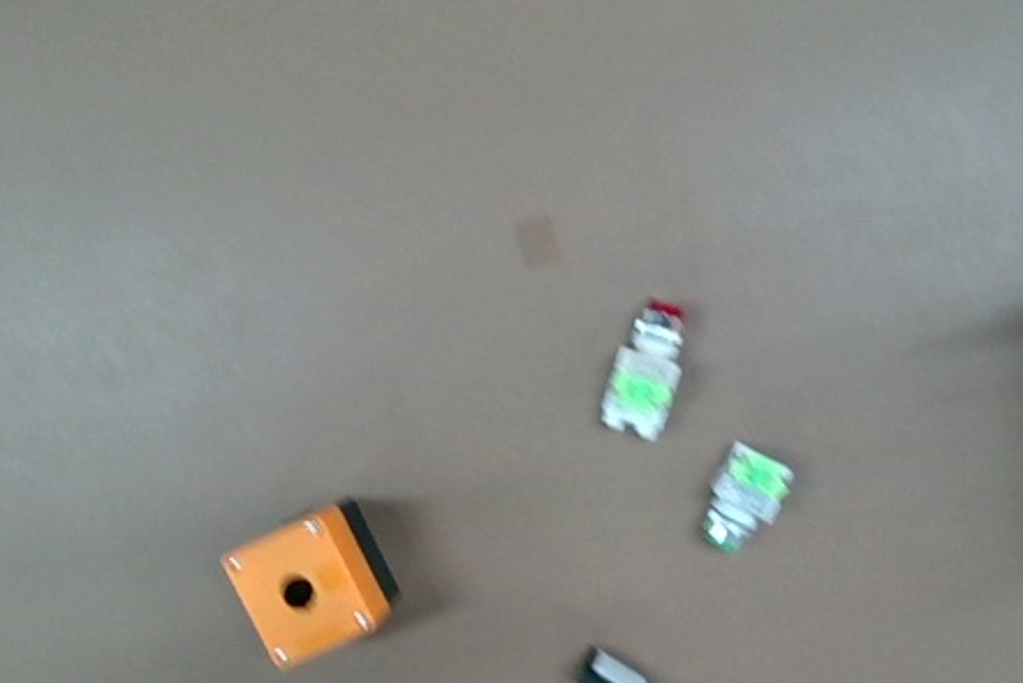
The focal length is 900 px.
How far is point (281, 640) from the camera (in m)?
0.555
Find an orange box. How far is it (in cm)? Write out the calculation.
Position in the image: (315, 584)
Edge pixels: (250, 616), (381, 553)
Span in the image = √((381 − 250)² + (616 − 553)²) = 145 px
True span ≈ 9.0 cm
Distance = focal length × true span / span in the image = 900 × 9.0 / 145 = 55.9 cm
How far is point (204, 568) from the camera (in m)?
0.619
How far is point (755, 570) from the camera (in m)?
0.591
